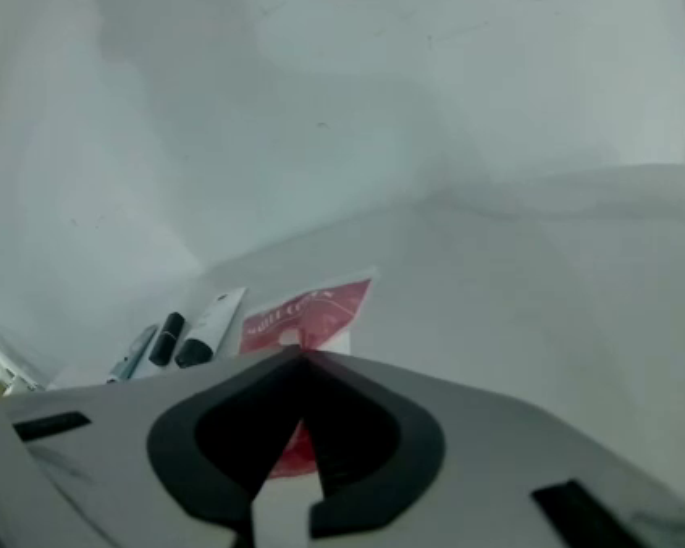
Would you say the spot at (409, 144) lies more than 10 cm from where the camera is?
Yes.
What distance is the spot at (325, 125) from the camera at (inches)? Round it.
9 in.
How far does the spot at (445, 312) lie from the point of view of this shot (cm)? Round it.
18 cm.
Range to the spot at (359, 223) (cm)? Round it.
29 cm.
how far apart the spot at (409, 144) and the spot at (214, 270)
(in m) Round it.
0.34 m.
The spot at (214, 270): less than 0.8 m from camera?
Yes.
